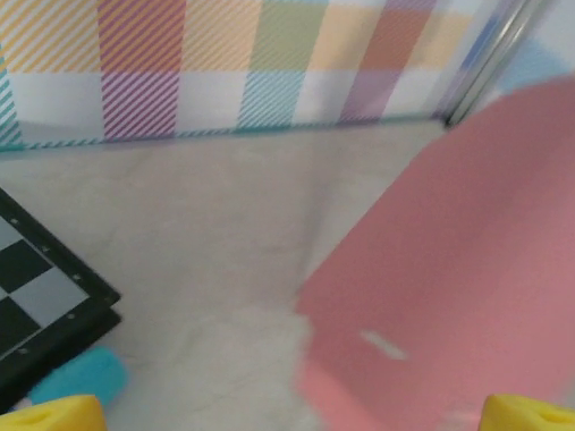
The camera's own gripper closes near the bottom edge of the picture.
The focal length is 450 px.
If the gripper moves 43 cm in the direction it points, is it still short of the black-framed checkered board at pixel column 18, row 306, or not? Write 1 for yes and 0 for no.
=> 0
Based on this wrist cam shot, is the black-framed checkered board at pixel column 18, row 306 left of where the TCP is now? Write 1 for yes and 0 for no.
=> 1
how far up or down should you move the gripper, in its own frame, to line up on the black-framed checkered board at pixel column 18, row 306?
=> 11.3 cm down
